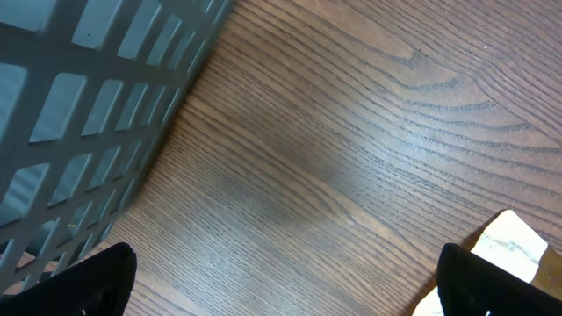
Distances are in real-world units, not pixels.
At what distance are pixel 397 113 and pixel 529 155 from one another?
0.342 ft

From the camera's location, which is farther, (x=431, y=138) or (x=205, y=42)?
(x=431, y=138)

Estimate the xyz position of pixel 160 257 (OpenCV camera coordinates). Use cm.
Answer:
(-11.1, 9.0, 25.8)

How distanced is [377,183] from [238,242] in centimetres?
12.8

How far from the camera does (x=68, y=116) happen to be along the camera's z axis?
0.339ft

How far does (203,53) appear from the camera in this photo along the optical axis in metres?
0.20

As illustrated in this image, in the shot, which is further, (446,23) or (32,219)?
(446,23)

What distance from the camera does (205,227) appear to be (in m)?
0.25

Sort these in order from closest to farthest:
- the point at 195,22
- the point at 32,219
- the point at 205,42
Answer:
the point at 32,219, the point at 195,22, the point at 205,42

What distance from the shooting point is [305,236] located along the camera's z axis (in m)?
0.24

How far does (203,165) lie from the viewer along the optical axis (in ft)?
0.80

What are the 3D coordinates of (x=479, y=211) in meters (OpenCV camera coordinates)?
(0.156, 0.041, 0.223)

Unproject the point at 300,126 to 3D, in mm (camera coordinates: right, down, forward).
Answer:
(15, -26, 230)

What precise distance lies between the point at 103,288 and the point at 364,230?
0.20 m

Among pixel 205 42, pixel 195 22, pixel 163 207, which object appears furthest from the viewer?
pixel 163 207

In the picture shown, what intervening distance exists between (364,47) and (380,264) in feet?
0.58

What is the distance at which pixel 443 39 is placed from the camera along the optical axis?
211 millimetres

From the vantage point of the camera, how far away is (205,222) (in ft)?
0.82

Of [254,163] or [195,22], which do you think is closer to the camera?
[195,22]

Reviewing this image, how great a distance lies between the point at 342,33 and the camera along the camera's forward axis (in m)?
0.22

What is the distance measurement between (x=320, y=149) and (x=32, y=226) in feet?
0.59

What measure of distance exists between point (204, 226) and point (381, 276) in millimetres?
157

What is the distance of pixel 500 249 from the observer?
21.9 centimetres
